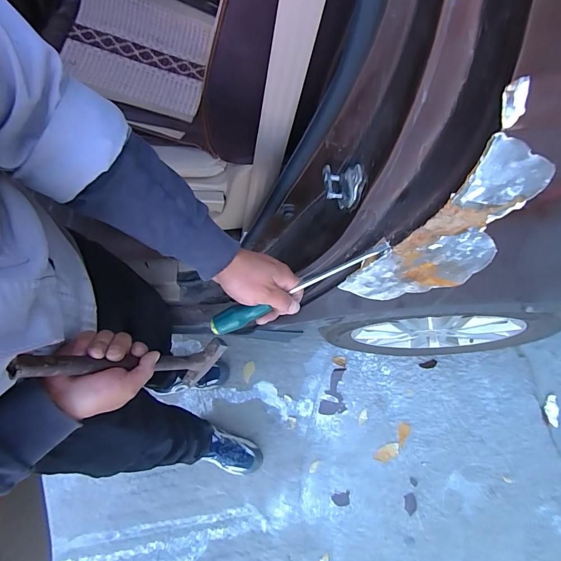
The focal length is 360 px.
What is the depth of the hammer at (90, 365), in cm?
47.2
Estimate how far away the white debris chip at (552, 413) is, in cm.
122.3
